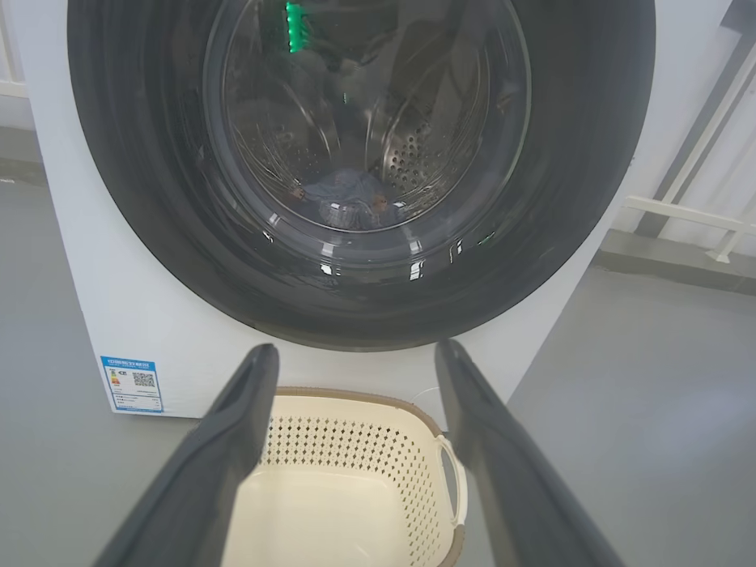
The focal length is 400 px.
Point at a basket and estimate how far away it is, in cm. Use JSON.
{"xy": [345, 517], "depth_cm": 51.6}
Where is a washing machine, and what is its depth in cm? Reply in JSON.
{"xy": [240, 193], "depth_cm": 39.8}
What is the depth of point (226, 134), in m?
0.371
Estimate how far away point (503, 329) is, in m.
0.512
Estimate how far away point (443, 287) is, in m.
0.421
